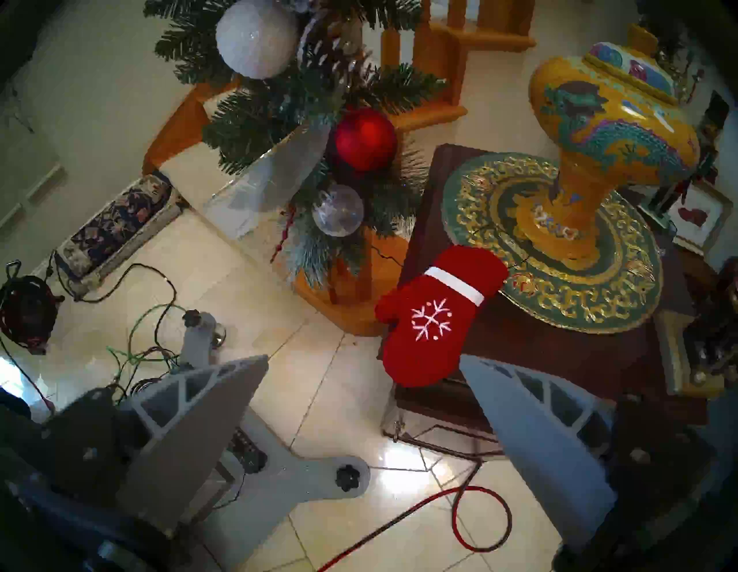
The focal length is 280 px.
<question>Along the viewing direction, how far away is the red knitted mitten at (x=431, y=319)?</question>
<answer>0.206 m</answer>
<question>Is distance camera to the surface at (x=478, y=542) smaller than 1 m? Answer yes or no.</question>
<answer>yes</answer>
